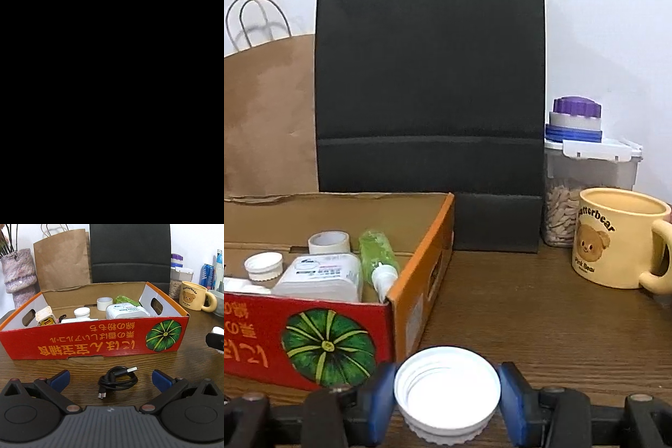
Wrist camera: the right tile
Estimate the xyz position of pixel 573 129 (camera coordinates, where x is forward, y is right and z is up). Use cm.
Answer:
(41.7, 13.6, 10.6)

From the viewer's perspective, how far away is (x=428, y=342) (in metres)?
0.290

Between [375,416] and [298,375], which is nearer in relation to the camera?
[375,416]

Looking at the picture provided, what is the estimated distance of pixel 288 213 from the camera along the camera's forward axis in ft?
1.469

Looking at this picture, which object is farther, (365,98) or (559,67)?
(559,67)

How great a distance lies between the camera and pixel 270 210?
1.476 feet

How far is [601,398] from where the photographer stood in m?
0.222

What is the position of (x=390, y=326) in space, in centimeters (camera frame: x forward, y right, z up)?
(20.5, -3.0, -5.3)

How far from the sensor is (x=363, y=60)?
41.8 cm

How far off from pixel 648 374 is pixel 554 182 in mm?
249

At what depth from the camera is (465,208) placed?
1.470 ft

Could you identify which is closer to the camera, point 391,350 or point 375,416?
point 375,416

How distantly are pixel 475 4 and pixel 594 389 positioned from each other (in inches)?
14.90

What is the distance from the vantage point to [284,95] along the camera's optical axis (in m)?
0.485

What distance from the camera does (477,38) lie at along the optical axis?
1.290ft

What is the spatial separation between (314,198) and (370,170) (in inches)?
2.77

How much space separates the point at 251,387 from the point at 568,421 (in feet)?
0.758

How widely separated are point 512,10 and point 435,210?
230mm

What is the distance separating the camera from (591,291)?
1.181 feet

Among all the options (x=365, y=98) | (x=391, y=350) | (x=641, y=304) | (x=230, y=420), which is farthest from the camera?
(x=365, y=98)

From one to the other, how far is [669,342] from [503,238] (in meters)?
0.222

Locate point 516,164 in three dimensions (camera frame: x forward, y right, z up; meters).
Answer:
(0.426, 0.073, 0.064)

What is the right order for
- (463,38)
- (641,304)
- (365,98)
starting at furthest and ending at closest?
1. (365,98)
2. (463,38)
3. (641,304)
